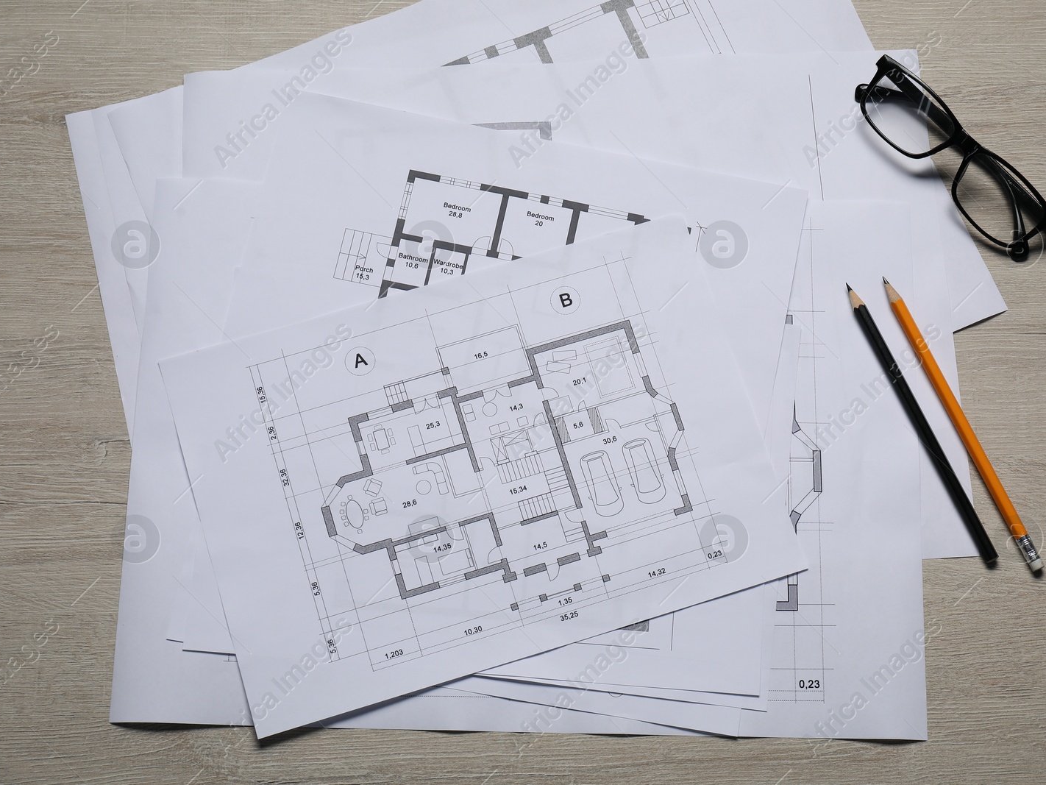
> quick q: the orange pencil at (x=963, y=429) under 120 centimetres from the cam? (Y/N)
Y
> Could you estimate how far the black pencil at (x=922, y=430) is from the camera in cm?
about 49.1 centimetres
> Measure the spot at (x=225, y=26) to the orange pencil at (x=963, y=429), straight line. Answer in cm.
about 48.9 centimetres
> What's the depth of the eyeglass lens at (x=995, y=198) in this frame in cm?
about 51.2 centimetres
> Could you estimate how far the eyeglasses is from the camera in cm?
about 51.3 centimetres
